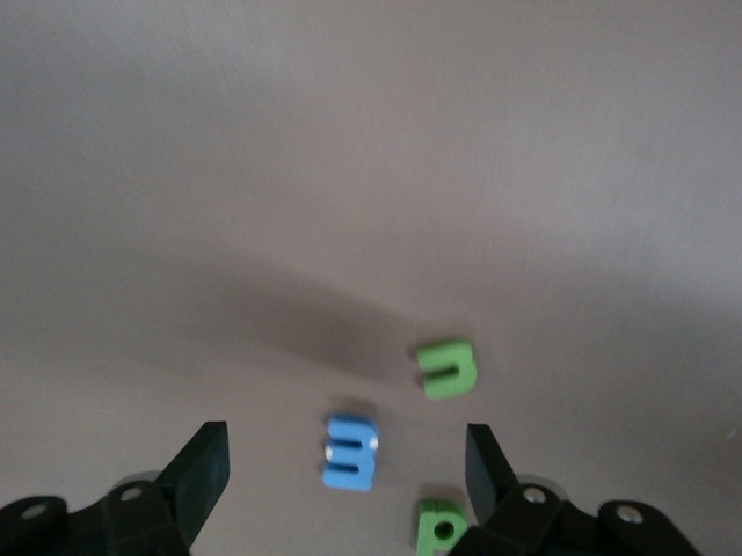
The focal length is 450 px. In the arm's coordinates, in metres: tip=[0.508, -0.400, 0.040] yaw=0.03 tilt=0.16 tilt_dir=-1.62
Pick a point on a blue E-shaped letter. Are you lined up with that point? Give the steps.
Blue E-shaped letter: at (350, 451)
Where the gripper would land: (353, 391)
Gap right in the picture ≈ -0.002 m
Gap up in the picture ≈ -0.028 m
Picture right, in the arm's axes = (cos(yaw), sin(yaw)) = (cos(0.03), sin(0.03)) = (1.000, 0.030)
Picture up, in the arm's axes = (-sin(yaw), cos(yaw)) = (-0.030, 1.000)
Move = gap right × picture right + gap up × picture up = -0.002 × (1.000, 0.030) + (-0.028) × (-0.030, 1.000) = (-0.001, -0.028) m
New position = tip + move = (0.508, -0.400) + (-0.001, -0.028) = (0.507, -0.428) m
Distance to move = √((-0.001)² + (-0.028)²) = 0.028 m
Lined up (within 0.02 m)? 0.028 ≥ 0.02, so no
